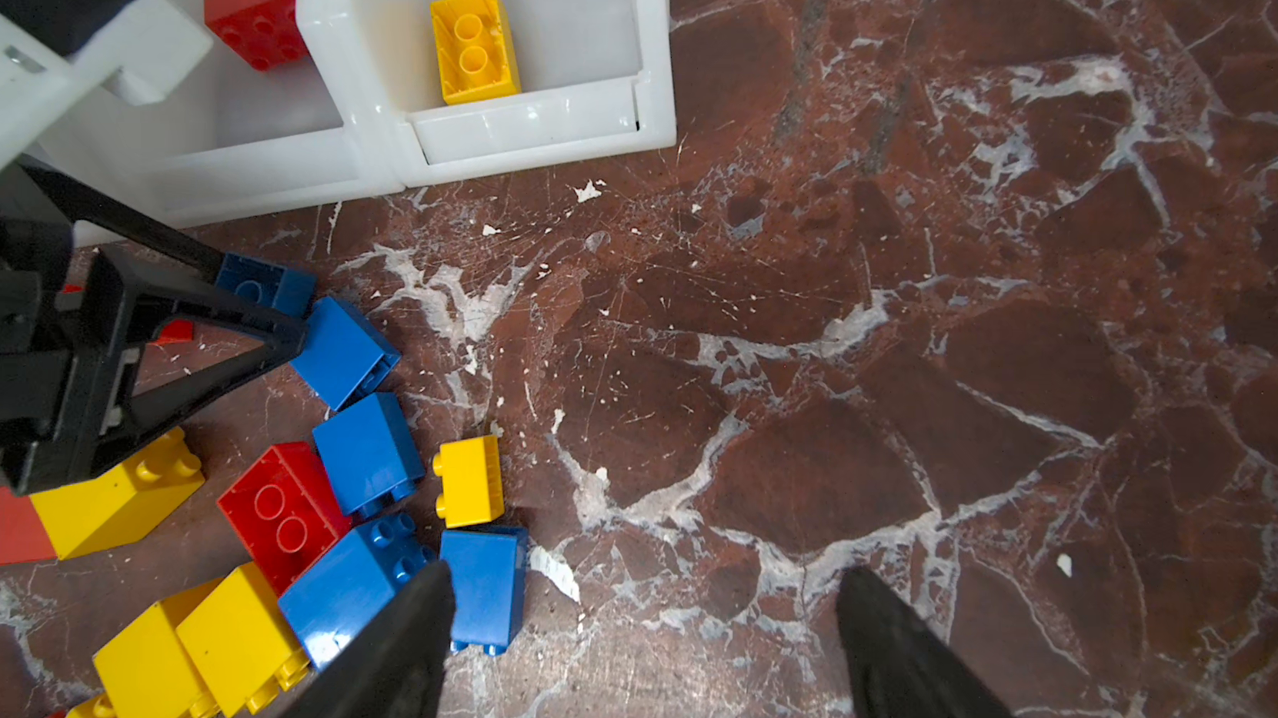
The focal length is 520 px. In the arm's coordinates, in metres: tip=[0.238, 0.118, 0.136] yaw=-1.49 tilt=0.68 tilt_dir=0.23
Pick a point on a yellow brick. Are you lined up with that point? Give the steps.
Yellow brick: pixel (475, 44)
Going straight down, the gripper lands at: (670, 485)
Offset right in the picture ≈ -0.085 m
Offset up in the picture ≈ 0.183 m
Picture right, in the arm's axes = (cos(yaw), sin(yaw)) = (cos(-1.49), sin(-1.49)) = (0.081, -0.997)
Picture up, in the arm's axes = (-sin(yaw), cos(yaw)) = (0.997, 0.081)
Move = offset right · picture right + offset up · picture up = -0.085 · (0.081, -0.997) + 0.183 · (0.997, 0.081) = (0.176, 0.100) m
Goal = tip + move = (0.238, 0.118) + (0.176, 0.100) = (0.414, 0.218) m
Length of the move = √(0.176² + 0.100²) = 0.202 m
Lined up (within 0.02 m)? 0.202 ≥ 0.02, so no
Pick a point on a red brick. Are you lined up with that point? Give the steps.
Red brick: pixel (255, 21)
Going straight down, the gripper lands at: (670, 485)
Offset right in the picture ≈ -0.190 m
Offset up in the picture ≈ 0.196 m
Picture right, in the arm's axes = (cos(yaw), sin(yaw)) = (cos(-1.49), sin(-1.49)) = (0.081, -0.997)
Picture up, in the arm's axes = (-sin(yaw), cos(yaw)) = (0.997, 0.081)
Move = offset right · picture right + offset up · picture up = -0.190 · (0.081, -0.997) + 0.196 · (0.997, 0.081) = (0.180, 0.205) m
Goal = tip + move = (0.238, 0.118) + (0.180, 0.205) = (0.418, 0.323) m
Length of the move = √(0.180² + 0.205²) = 0.273 m
Lined up (within 0.02 m)? 0.273 ≥ 0.02, so no
